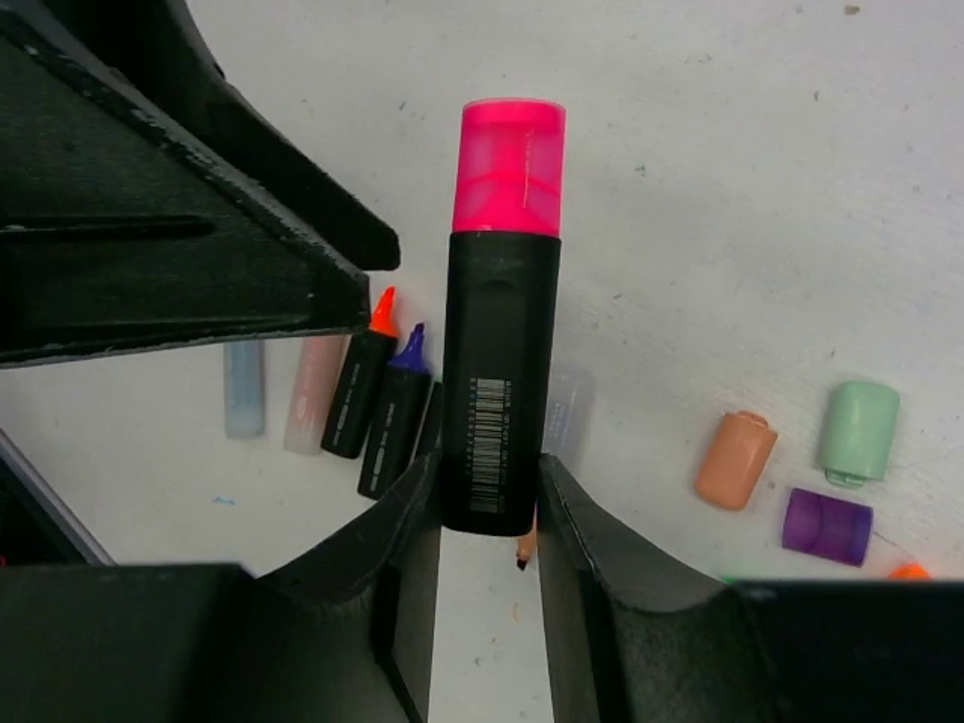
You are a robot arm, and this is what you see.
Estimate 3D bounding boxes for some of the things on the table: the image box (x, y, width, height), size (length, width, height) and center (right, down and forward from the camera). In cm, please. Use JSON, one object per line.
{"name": "green marker cap", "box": [819, 381, 80, 107], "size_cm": [4.4, 2.5, 1.8], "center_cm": [16.0, 3.1, 24.8]}

